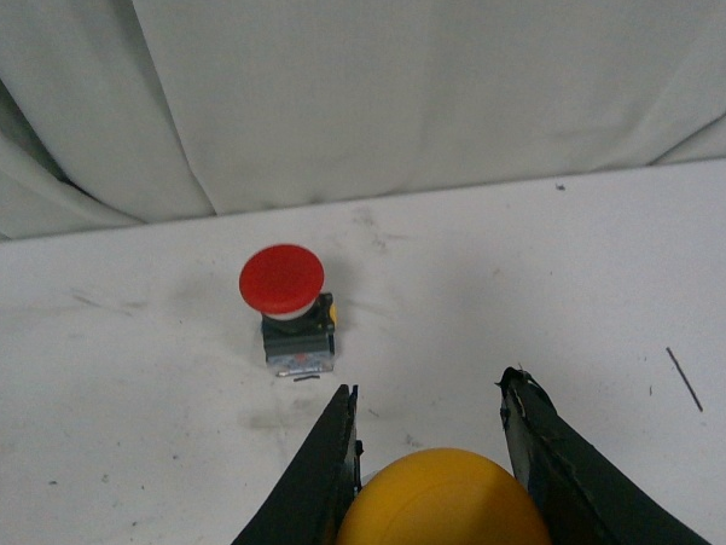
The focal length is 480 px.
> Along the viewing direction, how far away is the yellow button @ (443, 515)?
Looks like 6.9 centimetres.
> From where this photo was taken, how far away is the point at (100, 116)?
The camera is 24.8 centimetres from the point at (100, 116).
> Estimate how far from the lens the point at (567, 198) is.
Roughly 34.4 centimetres from the viewpoint.
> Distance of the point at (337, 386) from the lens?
The depth is 26.4 centimetres.
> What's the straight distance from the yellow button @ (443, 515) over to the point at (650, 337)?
Straight line: 25.8 centimetres.
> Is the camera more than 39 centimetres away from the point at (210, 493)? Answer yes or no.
no
